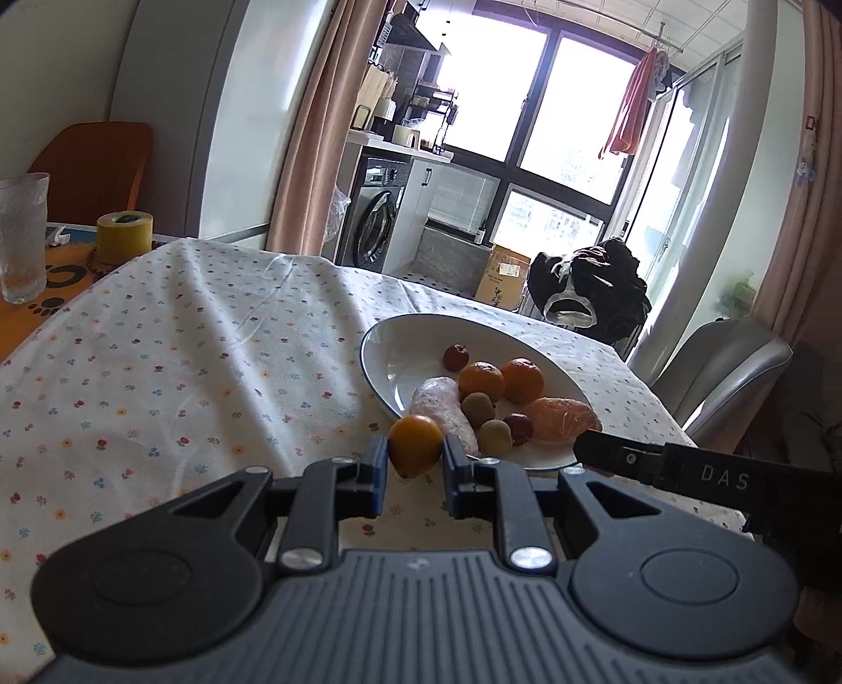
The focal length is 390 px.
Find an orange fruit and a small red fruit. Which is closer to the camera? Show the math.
Orange fruit: pixel (480, 376), depth: about 32.3 cm
Small red fruit: pixel (457, 357), depth: about 36.8 cm
Compare the depths: 32.3 < 36.8
Closer to the camera: orange fruit
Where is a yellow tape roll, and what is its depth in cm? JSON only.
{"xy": [124, 233], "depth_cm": 36.1}
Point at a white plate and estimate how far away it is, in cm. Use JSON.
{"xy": [401, 350], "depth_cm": 34.8}
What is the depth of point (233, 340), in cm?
30.6
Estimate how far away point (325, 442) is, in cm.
25.6
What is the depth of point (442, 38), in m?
1.886
